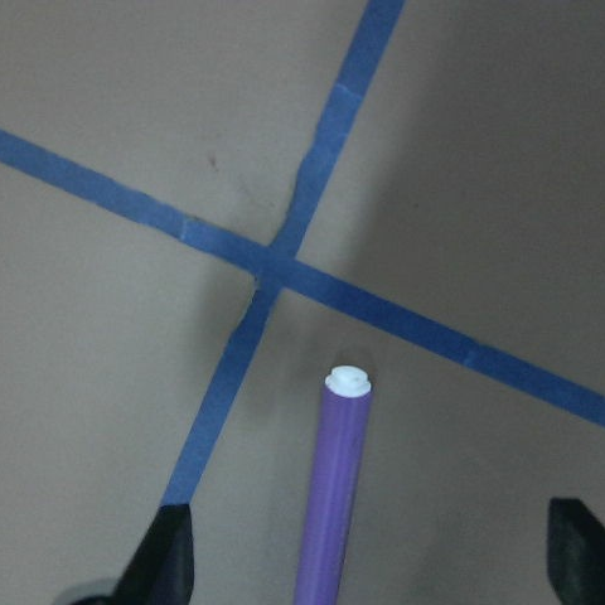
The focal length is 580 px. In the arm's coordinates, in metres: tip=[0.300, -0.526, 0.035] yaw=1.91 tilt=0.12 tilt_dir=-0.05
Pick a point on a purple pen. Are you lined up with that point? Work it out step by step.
Purple pen: at (347, 391)
Going straight down, the gripper lands at: (363, 453)
Error right in the picture: about -0.006 m
Error up in the picture: about 0.023 m
Picture right, in the arm's axes = (cos(yaw), sin(yaw)) = (cos(1.91), sin(1.91)) = (-0.333, 0.943)
Picture up, in the arm's axes = (-sin(yaw), cos(yaw)) = (-0.943, -0.333)
Move = error right * picture right + error up * picture up = -0.006 * (-0.333, 0.943) + 0.023 * (-0.943, -0.333) = (-0.020, -0.013) m
Goal = tip + move = (0.300, -0.526) + (-0.020, -0.013) = (0.280, -0.539) m
Distance to move = sqrt((-0.020)^2 + (-0.013)^2) = 0.024 m
Lined up (within 0.02 m)? 0.024 >= 0.02, so no
